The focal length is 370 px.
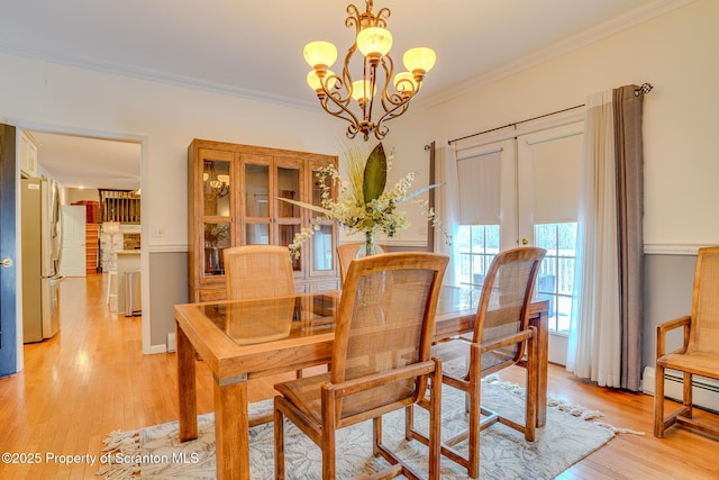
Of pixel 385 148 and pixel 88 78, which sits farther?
pixel 385 148

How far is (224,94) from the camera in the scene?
12.5 ft

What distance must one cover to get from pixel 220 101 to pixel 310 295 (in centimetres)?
256

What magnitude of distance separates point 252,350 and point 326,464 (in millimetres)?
441

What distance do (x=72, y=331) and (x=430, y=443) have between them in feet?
15.6

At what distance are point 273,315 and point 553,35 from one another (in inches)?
114

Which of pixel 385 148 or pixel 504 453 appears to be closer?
pixel 504 453

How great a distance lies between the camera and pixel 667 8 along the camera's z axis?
8.00 feet

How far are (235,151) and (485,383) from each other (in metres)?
2.92

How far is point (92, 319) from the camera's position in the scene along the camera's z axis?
16.6 ft

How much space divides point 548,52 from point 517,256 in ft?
7.47

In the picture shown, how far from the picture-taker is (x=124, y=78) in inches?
132

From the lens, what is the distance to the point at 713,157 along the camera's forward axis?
7.54 feet

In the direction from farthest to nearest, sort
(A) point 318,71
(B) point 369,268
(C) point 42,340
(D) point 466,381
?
(C) point 42,340 → (A) point 318,71 → (D) point 466,381 → (B) point 369,268

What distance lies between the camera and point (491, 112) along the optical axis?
11.7ft

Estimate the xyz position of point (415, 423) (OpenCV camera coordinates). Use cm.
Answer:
(33, 107, 217)

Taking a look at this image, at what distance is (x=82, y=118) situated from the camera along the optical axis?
3.20 m

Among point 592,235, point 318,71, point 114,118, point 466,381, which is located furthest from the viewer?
point 114,118

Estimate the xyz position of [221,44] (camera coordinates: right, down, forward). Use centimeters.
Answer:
(-109, -154, 293)

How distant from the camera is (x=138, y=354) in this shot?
11.6 ft

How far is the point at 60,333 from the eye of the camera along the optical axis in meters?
4.33

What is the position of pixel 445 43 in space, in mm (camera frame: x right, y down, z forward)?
(678, -1551, 2930)

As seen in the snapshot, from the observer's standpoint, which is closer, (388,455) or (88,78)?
(388,455)
